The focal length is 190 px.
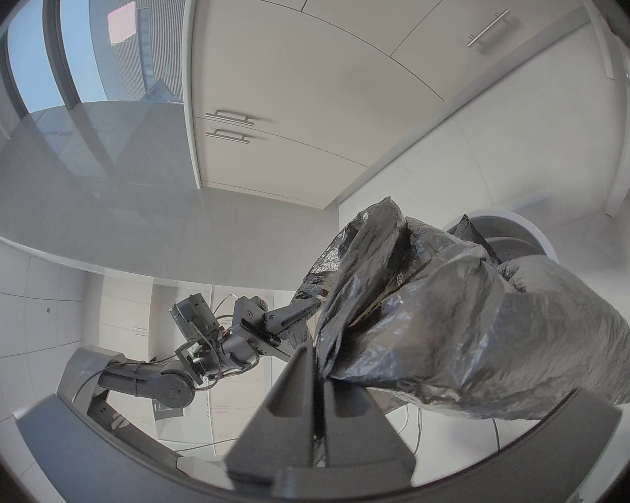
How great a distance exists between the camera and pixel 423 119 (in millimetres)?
440

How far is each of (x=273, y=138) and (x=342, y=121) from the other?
0.751 feet

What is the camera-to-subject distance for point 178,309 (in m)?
0.22

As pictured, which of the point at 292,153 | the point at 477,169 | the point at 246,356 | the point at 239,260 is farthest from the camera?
the point at 239,260

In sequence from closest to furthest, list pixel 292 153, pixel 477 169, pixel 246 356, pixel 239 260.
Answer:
1. pixel 246 356
2. pixel 477 169
3. pixel 292 153
4. pixel 239 260

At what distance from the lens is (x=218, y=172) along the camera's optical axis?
2.319 feet

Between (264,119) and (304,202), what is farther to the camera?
(304,202)

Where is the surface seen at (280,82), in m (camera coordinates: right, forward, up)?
(-0.085, 0.362, 0.419)

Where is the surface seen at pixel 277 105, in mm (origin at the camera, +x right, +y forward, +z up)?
(-103, 430, 402)

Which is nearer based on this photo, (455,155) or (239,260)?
(455,155)

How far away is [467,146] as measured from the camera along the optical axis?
417 mm

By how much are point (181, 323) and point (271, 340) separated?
131mm

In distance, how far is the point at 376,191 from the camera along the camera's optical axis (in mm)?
808

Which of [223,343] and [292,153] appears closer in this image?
[223,343]

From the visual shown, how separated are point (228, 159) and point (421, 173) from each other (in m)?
0.72

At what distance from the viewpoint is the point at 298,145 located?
0.58 m

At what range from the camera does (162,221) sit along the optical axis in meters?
0.68

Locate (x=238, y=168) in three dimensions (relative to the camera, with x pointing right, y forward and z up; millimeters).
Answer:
(-308, 686, 334)

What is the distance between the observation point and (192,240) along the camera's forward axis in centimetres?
71.9

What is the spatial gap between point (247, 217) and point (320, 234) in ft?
1.22

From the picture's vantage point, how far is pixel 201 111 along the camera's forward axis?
0.42 m

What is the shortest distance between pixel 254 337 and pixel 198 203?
0.79m

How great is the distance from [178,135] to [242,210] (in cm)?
58.6
